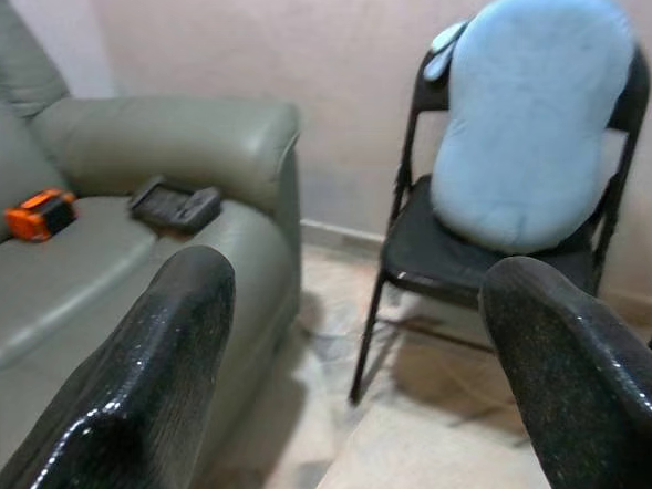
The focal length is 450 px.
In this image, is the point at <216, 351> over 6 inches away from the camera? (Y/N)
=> N
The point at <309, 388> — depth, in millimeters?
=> 1026 millimeters
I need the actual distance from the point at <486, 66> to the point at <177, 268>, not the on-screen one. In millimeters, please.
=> 874 millimeters
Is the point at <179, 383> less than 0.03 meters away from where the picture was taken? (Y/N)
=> N
